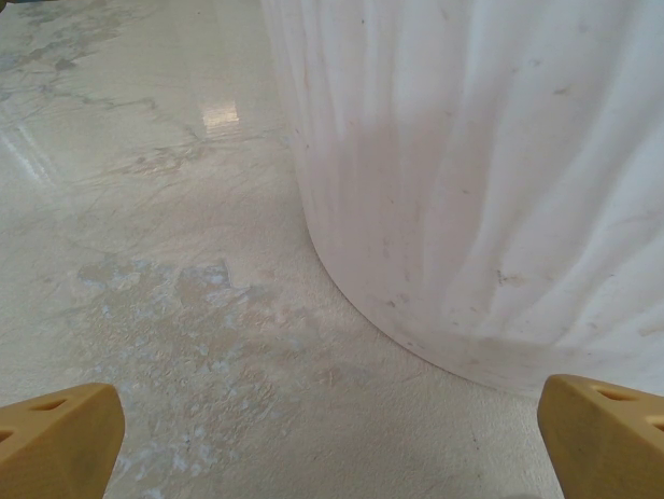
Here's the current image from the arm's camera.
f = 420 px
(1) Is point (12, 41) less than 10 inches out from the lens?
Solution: no
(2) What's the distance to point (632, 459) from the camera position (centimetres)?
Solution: 6.7 centimetres from the camera.
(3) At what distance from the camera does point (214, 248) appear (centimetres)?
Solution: Estimated at 20.4 centimetres.
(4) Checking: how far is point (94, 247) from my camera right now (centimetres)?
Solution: Looks like 20.6 centimetres.
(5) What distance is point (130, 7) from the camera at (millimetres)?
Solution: I'd say 380 millimetres.
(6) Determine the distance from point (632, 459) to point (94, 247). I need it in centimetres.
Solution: Approximately 21.9 centimetres.
